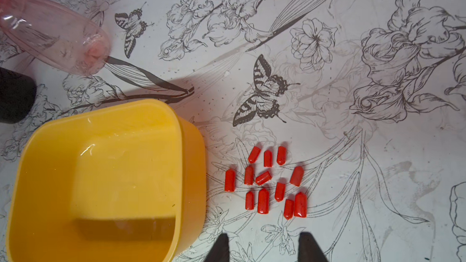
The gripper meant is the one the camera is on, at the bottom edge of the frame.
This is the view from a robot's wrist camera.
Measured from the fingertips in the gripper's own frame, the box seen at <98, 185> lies 24.3 cm left, 12.4 cm down and 17.5 cm forward.
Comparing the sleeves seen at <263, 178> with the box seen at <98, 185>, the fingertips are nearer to the sleeves.
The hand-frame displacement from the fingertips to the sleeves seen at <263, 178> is 0.2 cm left, 6.6 cm down and 12.2 cm forward.
